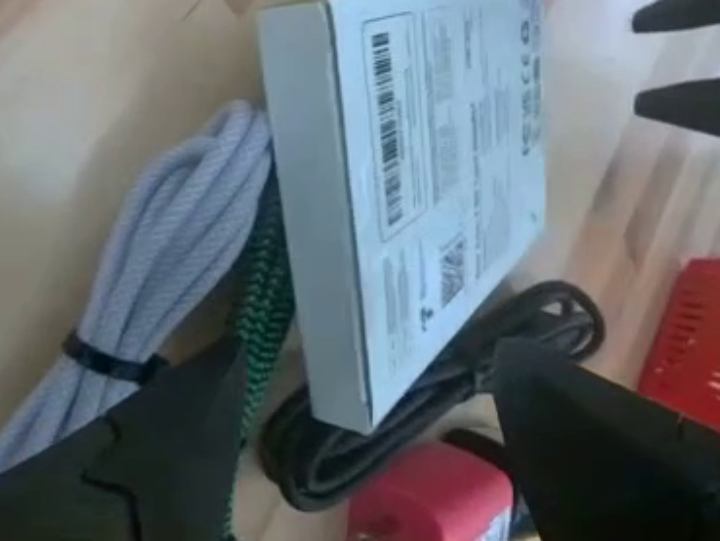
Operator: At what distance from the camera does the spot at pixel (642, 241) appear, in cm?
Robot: 33.4 cm or so.
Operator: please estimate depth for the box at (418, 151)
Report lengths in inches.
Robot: Looks like 5.1 in.
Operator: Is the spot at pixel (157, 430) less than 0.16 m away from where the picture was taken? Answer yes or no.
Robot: Yes
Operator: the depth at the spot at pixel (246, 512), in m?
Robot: Estimated at 0.165 m.
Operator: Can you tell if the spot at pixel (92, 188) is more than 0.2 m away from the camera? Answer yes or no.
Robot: No
